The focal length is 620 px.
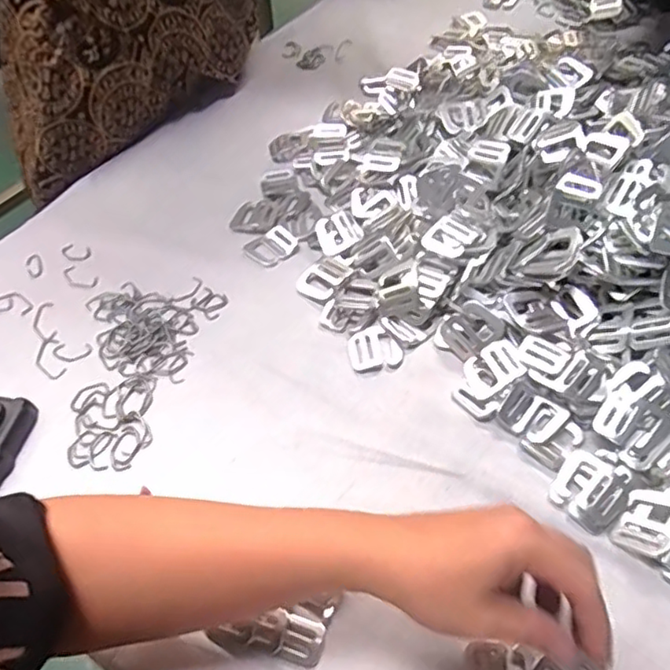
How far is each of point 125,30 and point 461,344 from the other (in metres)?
0.492

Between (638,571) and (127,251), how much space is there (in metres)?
0.514

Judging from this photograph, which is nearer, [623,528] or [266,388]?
[623,528]

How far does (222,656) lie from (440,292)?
1.059ft

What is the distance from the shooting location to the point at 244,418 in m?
0.489

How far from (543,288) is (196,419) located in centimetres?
30.9

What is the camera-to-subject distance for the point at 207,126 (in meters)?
0.747

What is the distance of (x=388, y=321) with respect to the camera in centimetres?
54.2

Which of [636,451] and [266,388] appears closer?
[636,451]

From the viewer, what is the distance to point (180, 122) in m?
0.758

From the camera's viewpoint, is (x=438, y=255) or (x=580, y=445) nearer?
(x=580, y=445)

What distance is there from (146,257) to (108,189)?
0.429 feet

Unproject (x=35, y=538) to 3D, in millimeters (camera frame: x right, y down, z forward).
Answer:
(-148, 100, 304)

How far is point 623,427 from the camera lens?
449 millimetres

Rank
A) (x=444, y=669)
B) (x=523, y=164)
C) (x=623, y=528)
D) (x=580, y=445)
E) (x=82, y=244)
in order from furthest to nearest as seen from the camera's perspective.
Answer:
(x=82, y=244) > (x=523, y=164) > (x=580, y=445) > (x=623, y=528) > (x=444, y=669)

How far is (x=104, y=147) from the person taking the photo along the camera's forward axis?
0.705 metres

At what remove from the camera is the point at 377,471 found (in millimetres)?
458

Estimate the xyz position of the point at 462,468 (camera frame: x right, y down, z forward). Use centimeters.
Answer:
(9.4, 9.8, 45.4)

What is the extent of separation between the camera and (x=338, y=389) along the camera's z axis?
50.4 cm

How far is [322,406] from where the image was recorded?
0.495 meters

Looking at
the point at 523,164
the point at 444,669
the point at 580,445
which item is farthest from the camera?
the point at 523,164

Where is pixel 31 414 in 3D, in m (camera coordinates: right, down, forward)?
(-0.243, 0.063, 0.493)

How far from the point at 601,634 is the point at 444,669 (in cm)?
11.1
